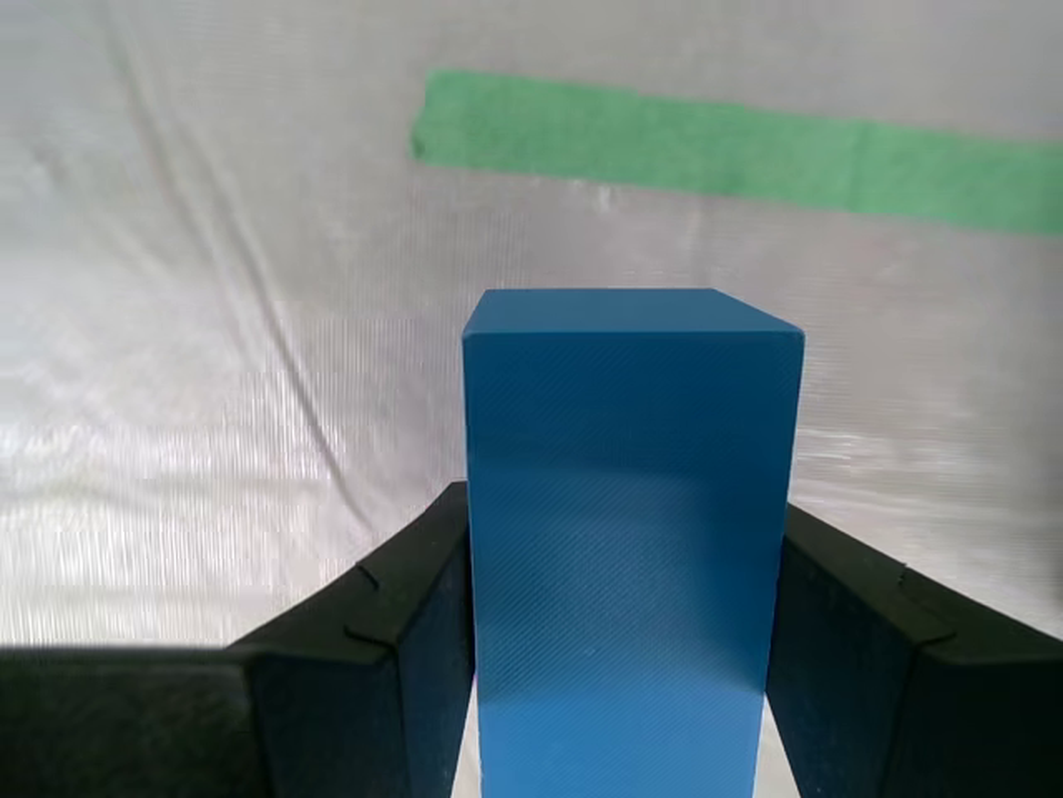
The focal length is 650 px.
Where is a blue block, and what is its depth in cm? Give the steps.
Pixel: (633, 414)
Edge pixels: (472, 543), (779, 543)
Apparent size = 779 - 472 = 307 px
Real size: about 3.9 cm
Depth = focal length * real size / apparent size = 650 * 3.9 / 307 = 8.3 cm
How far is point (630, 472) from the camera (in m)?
0.079
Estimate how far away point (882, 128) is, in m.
0.138
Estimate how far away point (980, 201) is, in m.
0.145
